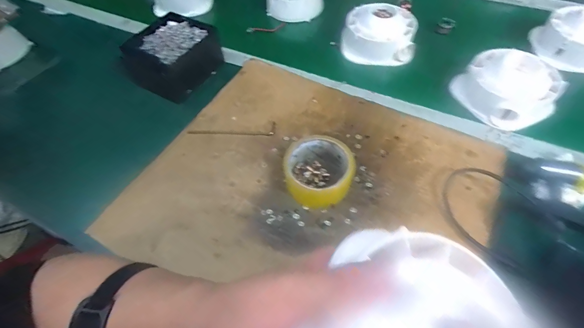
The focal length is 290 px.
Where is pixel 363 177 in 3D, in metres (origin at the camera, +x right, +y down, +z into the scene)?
(0.101, 0.019, 0.406)

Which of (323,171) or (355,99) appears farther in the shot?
(355,99)

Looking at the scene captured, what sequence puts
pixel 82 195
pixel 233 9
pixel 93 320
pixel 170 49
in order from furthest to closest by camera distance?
pixel 233 9 → pixel 82 195 → pixel 170 49 → pixel 93 320

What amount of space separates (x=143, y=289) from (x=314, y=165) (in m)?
0.261

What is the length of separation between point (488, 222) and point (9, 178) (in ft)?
2.799

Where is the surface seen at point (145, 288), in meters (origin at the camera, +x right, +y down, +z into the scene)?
(-0.113, 0.096, 0.220)

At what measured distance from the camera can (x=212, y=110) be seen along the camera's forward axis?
49.2cm

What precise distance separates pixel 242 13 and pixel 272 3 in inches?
8.27

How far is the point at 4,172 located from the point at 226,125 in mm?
483

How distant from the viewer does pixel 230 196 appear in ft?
1.317

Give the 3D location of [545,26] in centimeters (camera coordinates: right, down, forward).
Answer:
(48.0, -26.1, 54.3)

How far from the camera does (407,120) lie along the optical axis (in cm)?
44.8

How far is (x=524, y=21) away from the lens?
658 mm

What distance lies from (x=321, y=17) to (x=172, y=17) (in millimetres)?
431

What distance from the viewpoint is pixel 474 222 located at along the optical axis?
1.186 feet

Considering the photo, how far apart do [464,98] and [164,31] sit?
534 millimetres

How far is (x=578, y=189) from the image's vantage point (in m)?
0.361

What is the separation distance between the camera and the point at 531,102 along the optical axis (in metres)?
0.441

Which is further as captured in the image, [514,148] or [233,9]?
[233,9]

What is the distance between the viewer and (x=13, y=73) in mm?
622

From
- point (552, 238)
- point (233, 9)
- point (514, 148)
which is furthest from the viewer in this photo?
point (233, 9)

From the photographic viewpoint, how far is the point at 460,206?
0.374 metres

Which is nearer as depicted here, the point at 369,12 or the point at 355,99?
the point at 355,99
